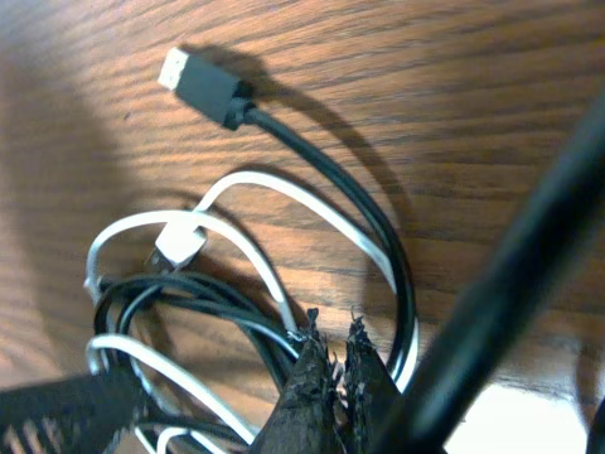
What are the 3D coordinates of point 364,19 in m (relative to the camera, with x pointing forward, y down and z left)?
(0.104, -0.053, -0.016)

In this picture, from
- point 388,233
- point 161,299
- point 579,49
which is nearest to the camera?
point 579,49

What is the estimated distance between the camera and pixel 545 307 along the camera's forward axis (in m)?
0.089

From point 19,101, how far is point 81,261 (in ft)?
0.272

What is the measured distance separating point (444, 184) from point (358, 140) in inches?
1.02

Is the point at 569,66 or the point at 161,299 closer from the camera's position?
the point at 569,66

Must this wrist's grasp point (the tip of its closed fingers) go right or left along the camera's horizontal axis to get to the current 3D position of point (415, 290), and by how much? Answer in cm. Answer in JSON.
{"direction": "right", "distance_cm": 2.4}

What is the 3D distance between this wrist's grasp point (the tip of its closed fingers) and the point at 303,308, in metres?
0.033

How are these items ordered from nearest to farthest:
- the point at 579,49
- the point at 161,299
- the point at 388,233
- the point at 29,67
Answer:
the point at 579,49 < the point at 388,233 < the point at 161,299 < the point at 29,67

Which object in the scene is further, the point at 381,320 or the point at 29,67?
the point at 29,67

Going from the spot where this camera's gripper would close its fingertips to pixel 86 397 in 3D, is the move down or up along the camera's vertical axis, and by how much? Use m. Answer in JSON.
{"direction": "down", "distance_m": 0.023}

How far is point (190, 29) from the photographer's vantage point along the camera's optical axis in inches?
5.36

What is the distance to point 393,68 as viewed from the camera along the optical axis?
10.1 cm

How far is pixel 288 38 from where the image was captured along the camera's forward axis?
0.117m

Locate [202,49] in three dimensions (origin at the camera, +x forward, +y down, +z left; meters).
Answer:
(0.134, -0.058, 0.032)

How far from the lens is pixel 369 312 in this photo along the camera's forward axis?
0.372 ft

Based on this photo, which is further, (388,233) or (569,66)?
(388,233)

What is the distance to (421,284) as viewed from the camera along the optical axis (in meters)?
0.104

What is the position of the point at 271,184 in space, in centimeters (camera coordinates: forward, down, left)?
(12.5, -1.3, 0.9)

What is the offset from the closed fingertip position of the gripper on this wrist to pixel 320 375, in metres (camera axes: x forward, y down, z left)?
(-0.015, -0.005, 0.002)

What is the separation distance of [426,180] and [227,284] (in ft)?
0.246

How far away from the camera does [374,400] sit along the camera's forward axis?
0.071 meters

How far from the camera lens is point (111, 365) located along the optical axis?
0.527ft

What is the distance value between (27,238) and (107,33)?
0.377ft

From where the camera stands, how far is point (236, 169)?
0.437ft

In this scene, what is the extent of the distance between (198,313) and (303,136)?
0.249 feet

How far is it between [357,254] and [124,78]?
11.2 centimetres
